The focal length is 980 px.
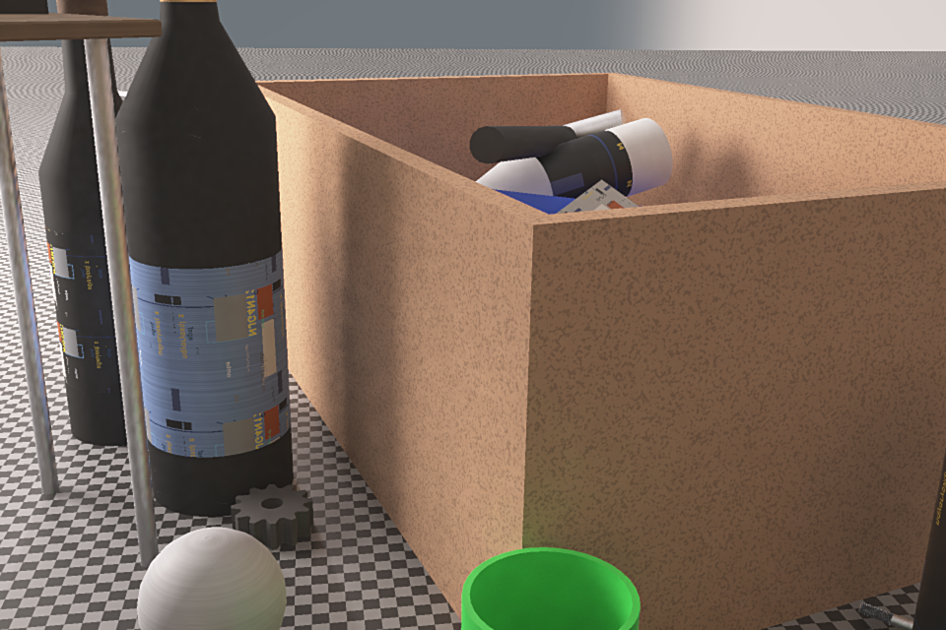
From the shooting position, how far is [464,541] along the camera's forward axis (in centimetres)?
48.0

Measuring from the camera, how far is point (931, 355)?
1.589ft

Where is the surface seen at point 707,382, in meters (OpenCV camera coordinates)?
(0.103, 0.030, 0.430)

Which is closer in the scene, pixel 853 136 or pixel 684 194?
pixel 853 136

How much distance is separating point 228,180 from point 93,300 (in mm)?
173

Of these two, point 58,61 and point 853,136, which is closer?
point 853,136

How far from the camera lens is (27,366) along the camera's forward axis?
23.08 inches

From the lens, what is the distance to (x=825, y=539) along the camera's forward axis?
1.619 feet

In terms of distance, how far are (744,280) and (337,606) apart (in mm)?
264

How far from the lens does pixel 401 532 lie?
57.5 cm

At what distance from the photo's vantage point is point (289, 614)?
500 mm

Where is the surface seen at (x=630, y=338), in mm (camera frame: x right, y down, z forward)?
(65, 10, 406)

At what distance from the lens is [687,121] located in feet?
2.994

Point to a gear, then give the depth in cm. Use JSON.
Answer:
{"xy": [274, 515], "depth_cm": 56.0}

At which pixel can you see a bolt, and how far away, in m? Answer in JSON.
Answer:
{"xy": [886, 616], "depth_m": 0.496}

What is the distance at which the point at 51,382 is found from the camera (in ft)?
2.572

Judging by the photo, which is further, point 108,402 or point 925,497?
point 108,402

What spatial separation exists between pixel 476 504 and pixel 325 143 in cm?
27.9

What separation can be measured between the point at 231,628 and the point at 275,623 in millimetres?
25
